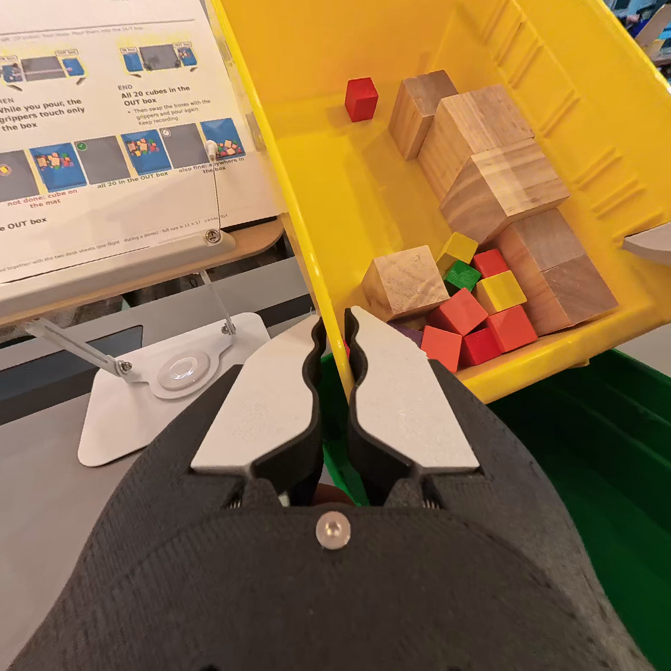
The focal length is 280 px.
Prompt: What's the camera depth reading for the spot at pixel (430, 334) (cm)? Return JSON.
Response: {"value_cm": 18.1}

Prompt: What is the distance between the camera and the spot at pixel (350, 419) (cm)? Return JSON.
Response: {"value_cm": 7.4}

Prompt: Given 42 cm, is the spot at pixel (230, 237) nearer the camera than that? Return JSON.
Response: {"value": true}

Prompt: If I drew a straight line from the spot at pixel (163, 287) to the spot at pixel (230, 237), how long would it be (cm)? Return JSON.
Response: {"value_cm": 199.5}

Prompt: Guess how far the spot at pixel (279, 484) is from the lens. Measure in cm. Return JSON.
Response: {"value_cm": 7.0}

